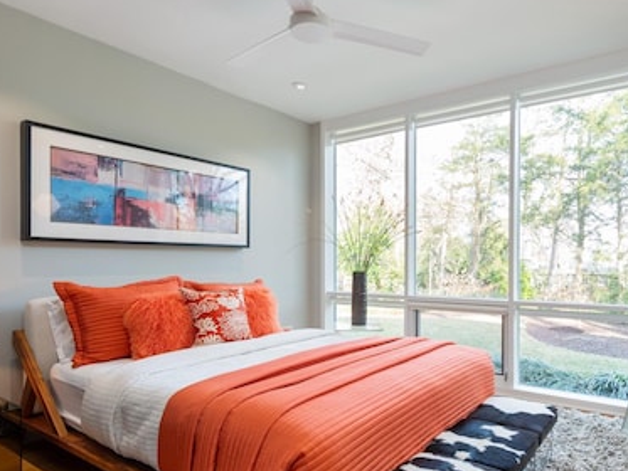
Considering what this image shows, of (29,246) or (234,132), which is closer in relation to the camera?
(29,246)

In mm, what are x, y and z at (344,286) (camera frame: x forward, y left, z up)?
(4570, -362, -563)

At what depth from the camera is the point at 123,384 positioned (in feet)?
6.90

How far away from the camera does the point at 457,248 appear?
12.0 ft

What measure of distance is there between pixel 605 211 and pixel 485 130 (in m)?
1.21

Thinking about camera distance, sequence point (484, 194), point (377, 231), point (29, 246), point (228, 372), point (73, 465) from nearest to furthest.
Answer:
point (228, 372)
point (73, 465)
point (29, 246)
point (484, 194)
point (377, 231)

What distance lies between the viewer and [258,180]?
4.27 meters

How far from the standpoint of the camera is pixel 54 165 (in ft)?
10.1

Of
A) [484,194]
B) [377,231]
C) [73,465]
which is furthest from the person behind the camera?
[377,231]

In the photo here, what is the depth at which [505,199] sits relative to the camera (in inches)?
133

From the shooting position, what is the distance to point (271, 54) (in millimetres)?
3273

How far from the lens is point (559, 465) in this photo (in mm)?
1962

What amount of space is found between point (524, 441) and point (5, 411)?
8.24 feet

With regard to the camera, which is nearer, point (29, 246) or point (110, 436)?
point (110, 436)

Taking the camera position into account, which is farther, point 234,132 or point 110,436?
point 234,132

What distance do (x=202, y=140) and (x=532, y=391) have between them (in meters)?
3.42

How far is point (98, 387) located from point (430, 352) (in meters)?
1.68

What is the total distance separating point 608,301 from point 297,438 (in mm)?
2616

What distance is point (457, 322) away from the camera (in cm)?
364

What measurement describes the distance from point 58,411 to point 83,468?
1.12 feet

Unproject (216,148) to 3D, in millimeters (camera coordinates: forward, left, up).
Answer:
(3968, 784, 726)

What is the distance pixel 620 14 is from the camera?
2.38 m

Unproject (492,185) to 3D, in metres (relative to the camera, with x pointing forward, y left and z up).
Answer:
(3.48, -1.55, 0.42)
